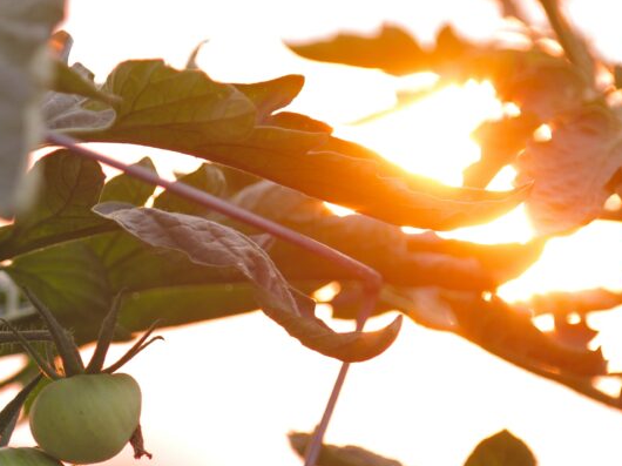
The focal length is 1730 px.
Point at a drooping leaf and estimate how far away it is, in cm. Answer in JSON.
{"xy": [282, 149], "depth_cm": 51.4}
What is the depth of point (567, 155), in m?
0.63
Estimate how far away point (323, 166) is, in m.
0.51
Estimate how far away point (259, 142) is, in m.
0.51
